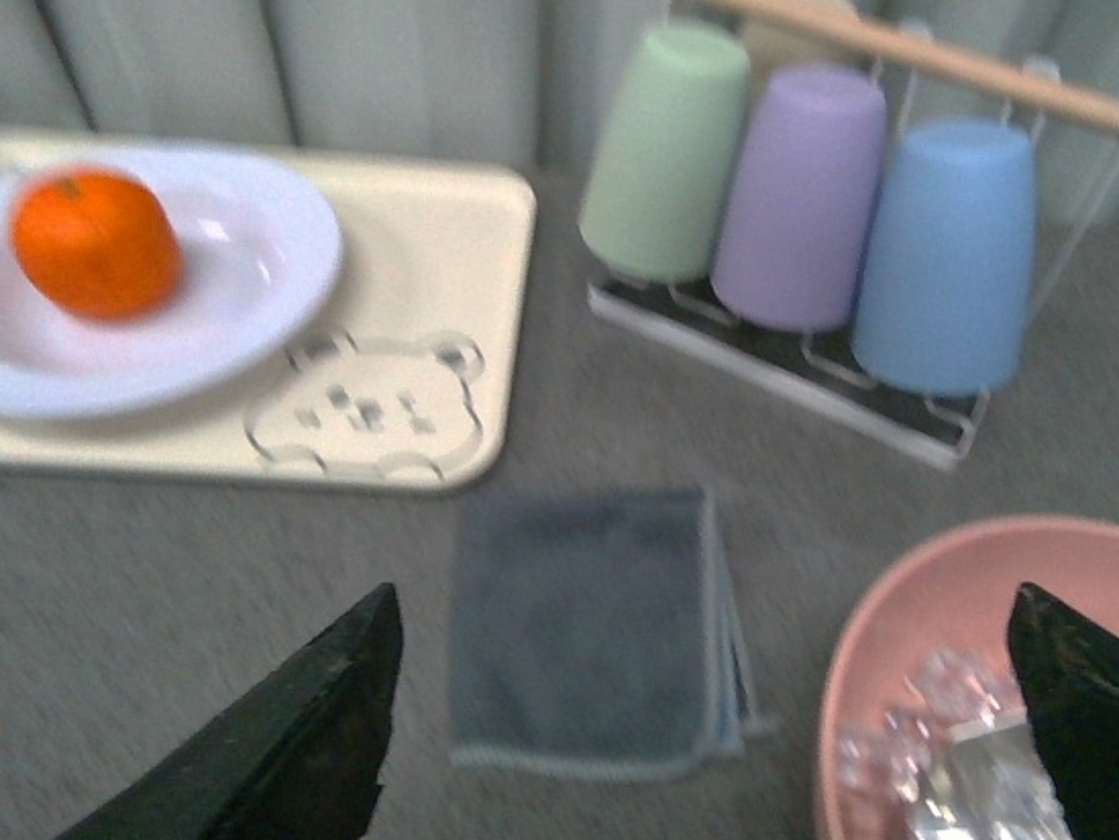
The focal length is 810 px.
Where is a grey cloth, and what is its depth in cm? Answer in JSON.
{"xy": [592, 631], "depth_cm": 34.5}
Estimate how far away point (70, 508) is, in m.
0.374
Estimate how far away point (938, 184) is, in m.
0.341
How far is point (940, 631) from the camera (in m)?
0.310
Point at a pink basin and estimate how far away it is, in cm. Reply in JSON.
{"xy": [942, 594], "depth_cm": 29.6}
